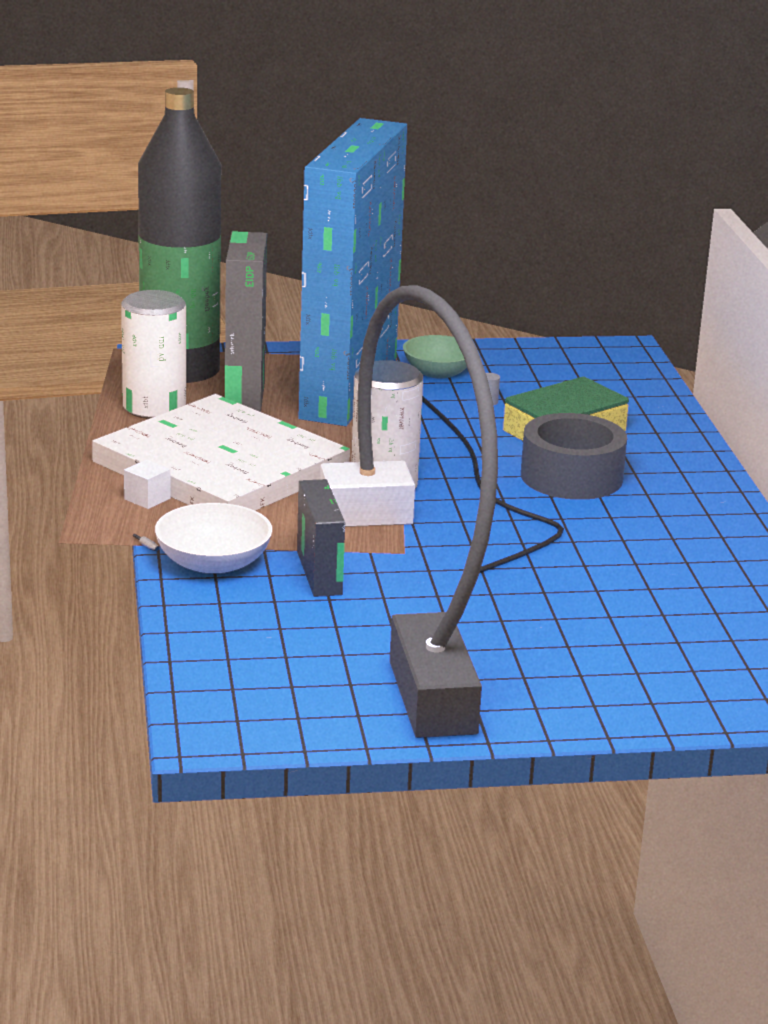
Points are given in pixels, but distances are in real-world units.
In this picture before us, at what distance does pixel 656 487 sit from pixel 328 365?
362mm

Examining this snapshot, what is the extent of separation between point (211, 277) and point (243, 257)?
0.384 ft

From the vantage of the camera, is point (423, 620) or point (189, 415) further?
point (189, 415)

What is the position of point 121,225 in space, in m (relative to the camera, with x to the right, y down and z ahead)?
(-0.657, -0.717, 5.272)

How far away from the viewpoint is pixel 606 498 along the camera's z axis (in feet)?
6.815

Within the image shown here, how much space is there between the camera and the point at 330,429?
2199mm

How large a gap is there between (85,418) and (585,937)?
1.868 meters

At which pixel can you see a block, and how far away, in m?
[147, 484], 2.004 m

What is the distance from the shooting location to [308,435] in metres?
2.125

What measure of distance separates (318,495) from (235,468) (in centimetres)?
18.4

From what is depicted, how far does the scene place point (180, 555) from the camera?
187.2cm

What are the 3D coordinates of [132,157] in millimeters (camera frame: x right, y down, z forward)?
(-427, -601, 3575)

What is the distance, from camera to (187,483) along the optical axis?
6.613 feet

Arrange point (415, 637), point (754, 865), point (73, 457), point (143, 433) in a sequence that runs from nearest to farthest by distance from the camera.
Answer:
point (415, 637) → point (143, 433) → point (754, 865) → point (73, 457)

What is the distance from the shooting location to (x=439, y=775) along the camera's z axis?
1.650m

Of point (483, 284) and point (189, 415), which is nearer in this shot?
point (189, 415)

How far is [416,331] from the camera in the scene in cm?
479.9

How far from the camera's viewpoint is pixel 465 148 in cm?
471.9
